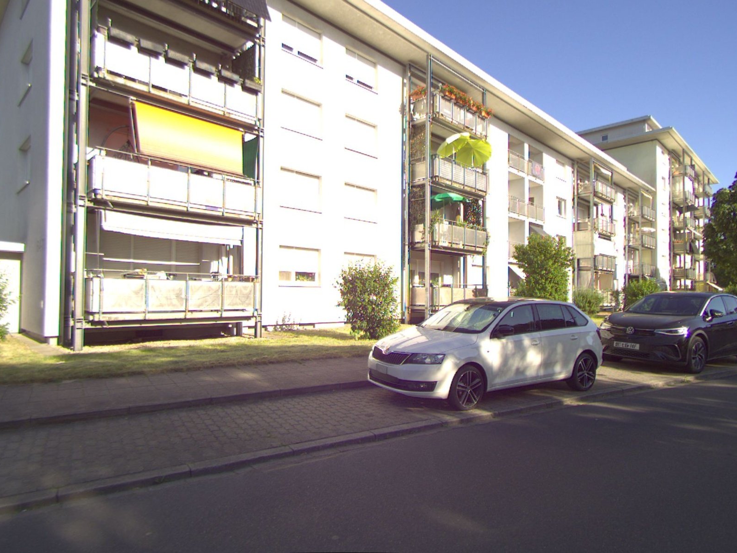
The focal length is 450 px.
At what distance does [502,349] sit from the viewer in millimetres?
6550

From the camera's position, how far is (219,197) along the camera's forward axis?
12620 millimetres

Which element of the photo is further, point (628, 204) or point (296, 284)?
point (628, 204)

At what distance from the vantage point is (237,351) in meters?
9.06

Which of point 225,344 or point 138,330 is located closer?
point 225,344

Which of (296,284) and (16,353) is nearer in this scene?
(16,353)

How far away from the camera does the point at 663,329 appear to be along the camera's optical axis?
956 cm

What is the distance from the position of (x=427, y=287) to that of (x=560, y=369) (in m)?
13.0

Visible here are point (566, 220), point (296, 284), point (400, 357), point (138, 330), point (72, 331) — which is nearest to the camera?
point (400, 357)

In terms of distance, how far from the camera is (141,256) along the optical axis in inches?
519

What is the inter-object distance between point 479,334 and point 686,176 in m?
60.5

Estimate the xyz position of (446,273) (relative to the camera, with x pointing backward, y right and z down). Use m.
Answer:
(-24.65, 4.15, -0.13)

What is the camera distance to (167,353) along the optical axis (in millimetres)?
8822

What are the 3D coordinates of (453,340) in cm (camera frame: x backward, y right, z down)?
(-627, 116, 84)

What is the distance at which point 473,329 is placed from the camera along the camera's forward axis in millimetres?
6521

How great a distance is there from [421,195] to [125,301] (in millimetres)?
13423

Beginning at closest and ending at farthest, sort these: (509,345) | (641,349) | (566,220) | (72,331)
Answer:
(509,345), (641,349), (72,331), (566,220)

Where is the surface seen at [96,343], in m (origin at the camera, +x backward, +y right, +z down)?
(-11.16, -6.89, 1.63)

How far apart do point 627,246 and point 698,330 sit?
45.4 metres

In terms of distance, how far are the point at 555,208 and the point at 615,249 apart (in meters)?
13.6

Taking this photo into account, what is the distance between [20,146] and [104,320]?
311 inches

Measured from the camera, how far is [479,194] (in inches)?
930

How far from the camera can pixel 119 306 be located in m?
10.6
